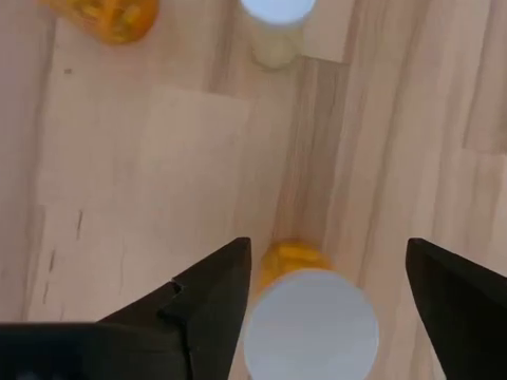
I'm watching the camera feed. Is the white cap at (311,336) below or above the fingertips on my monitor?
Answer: The white cap at (311,336) appears below the fingertips in the image.
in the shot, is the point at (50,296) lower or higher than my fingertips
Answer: The point at (50,296) is lower in the shot.
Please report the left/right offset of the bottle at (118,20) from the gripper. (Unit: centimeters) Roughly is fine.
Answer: That's 9 cm left.
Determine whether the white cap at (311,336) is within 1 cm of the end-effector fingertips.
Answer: no
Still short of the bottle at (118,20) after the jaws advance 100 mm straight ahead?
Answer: no
